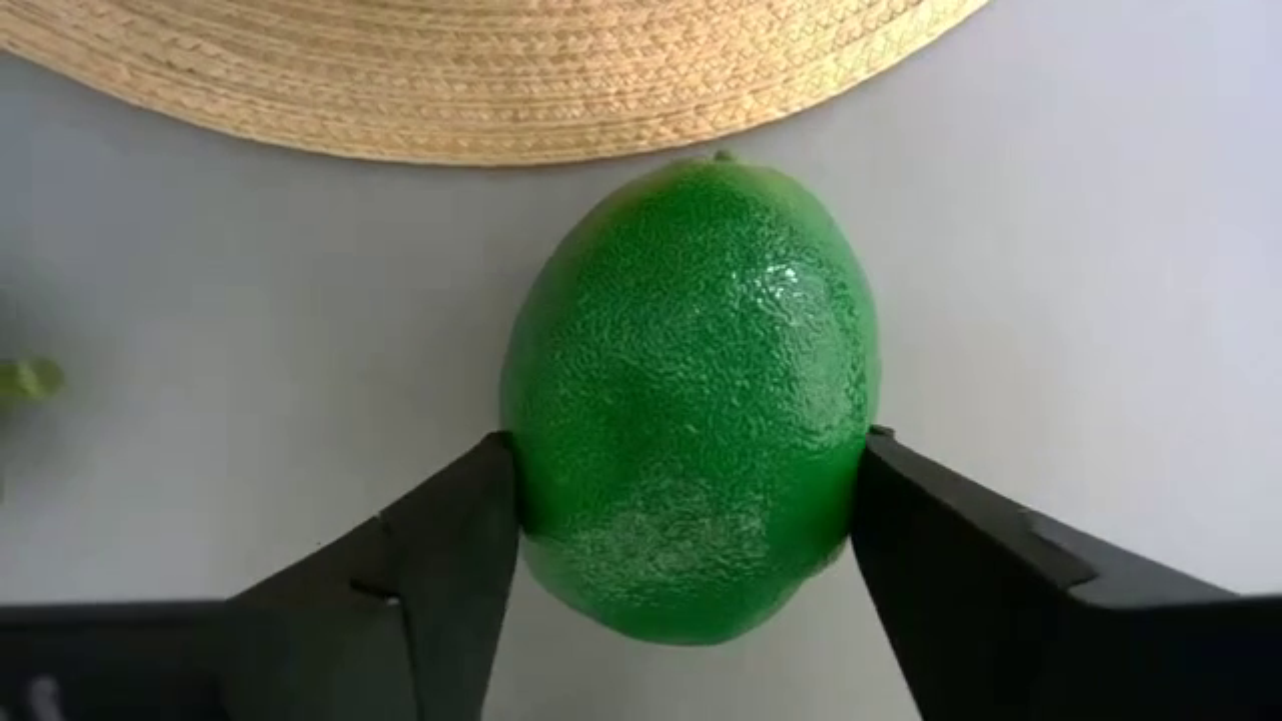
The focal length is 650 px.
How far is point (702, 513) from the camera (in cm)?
9.0
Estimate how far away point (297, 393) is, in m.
0.139
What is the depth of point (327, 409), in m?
0.141
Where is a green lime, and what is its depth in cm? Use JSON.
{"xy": [692, 403], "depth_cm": 8.8}
